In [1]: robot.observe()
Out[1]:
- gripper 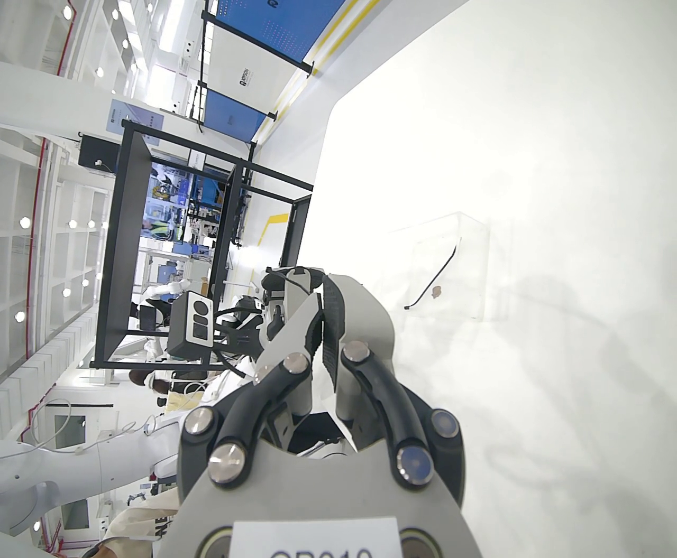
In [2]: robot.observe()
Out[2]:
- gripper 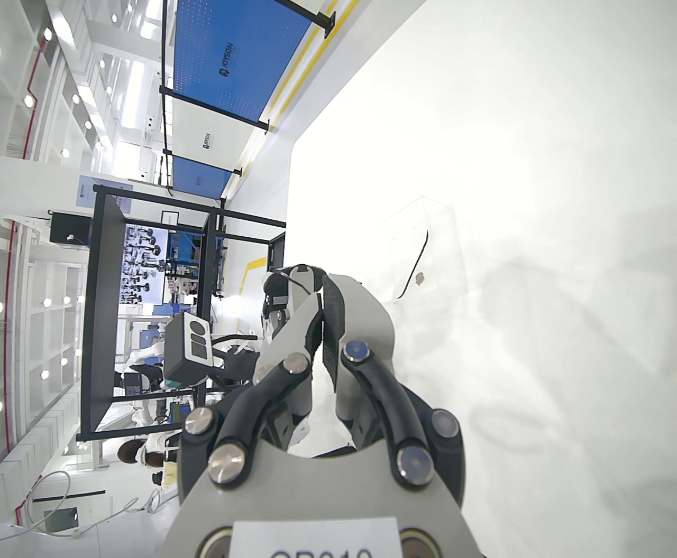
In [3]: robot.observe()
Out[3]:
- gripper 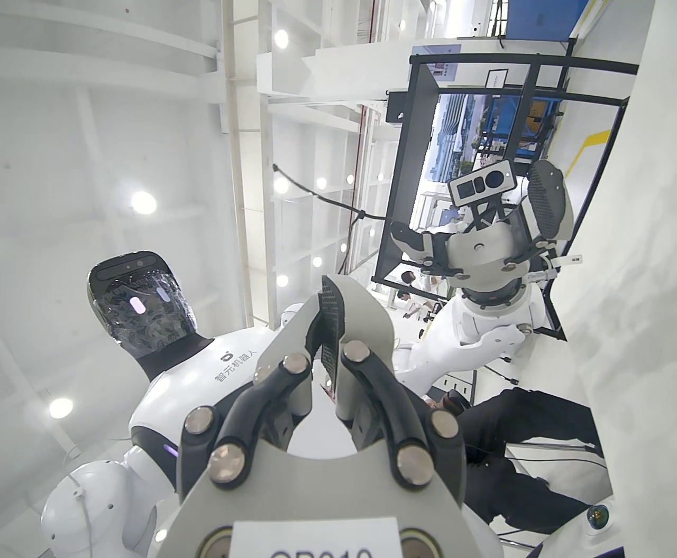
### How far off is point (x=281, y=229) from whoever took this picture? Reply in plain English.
381.3 centimetres.

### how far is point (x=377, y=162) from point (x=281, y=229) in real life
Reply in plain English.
They're about 247.4 centimetres apart.

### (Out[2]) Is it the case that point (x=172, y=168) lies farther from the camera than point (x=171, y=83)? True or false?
True.

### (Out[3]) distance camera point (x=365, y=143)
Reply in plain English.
Estimated at 431.7 centimetres.

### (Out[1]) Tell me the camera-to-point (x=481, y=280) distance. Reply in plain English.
About 23.5 centimetres from the camera.

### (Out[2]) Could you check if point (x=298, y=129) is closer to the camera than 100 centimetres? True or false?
False.

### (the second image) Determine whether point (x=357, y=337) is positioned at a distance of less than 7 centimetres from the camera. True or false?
False.

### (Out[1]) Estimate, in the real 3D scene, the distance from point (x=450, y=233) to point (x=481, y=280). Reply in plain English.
Approximately 6.3 centimetres.

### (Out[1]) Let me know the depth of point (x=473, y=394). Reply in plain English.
The depth is 22.5 centimetres.

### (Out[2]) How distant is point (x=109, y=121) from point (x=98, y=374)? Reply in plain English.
That's roughly 533.4 centimetres.

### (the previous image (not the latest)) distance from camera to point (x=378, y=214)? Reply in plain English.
It's about 35.9 centimetres away.

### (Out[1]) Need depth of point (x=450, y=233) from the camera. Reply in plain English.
That's 27.2 centimetres.

